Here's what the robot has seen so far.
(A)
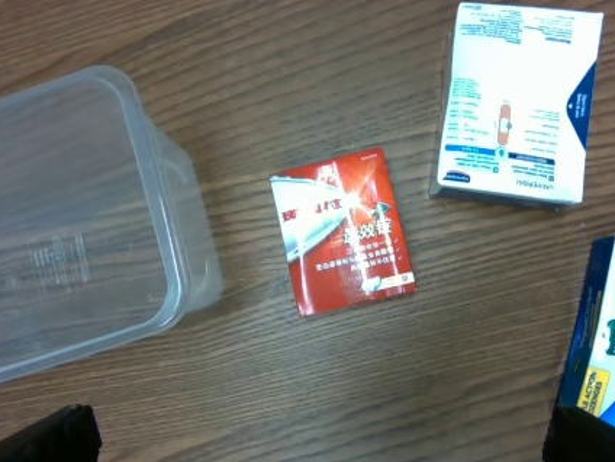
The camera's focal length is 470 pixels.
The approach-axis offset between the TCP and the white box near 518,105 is 20.3 centimetres.
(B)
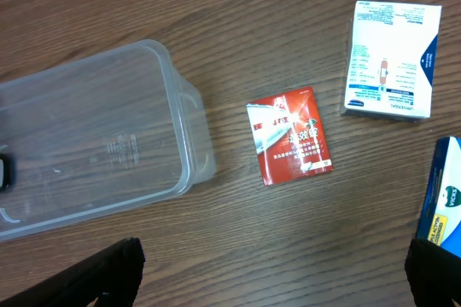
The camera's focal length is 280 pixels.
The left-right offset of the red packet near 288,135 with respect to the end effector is 1.7 centimetres right.
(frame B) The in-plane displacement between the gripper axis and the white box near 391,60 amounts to 11.3 centimetres right and 4.2 centimetres up.
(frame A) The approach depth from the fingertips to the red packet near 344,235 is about 18.5 centimetres.
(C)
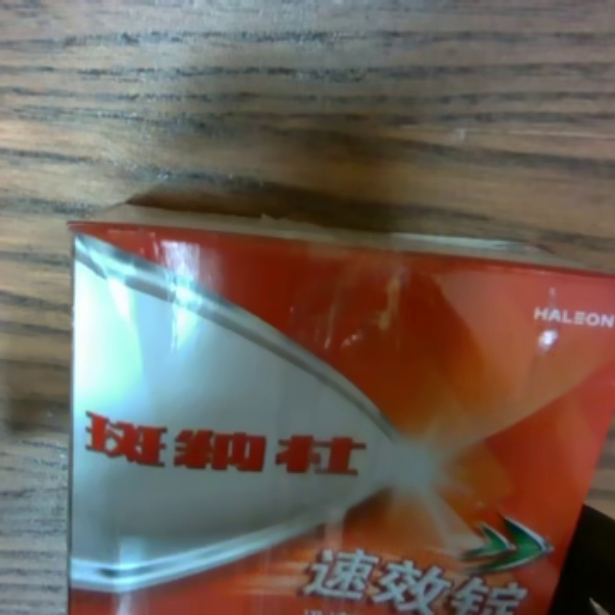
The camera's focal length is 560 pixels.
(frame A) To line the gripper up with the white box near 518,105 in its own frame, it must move 4.1 centimetres up.
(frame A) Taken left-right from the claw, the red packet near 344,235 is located 1.6 centimetres right.
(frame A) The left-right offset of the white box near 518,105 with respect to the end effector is 11.3 centimetres right.
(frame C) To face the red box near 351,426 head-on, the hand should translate 1.6 centimetres right and 2.8 centimetres up.
